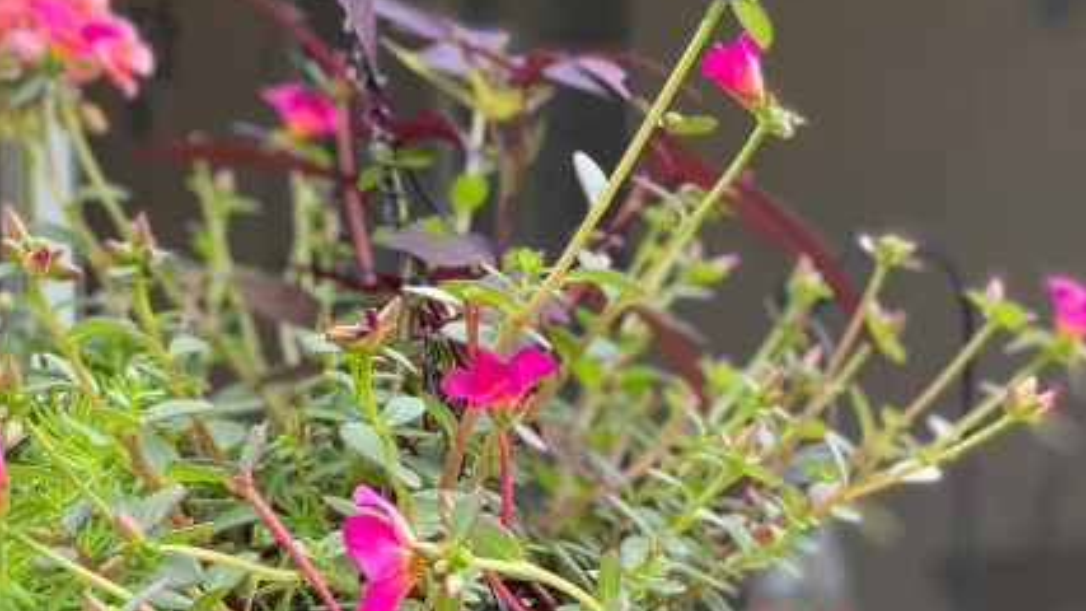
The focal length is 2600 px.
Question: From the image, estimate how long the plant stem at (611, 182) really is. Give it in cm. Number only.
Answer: 14.7

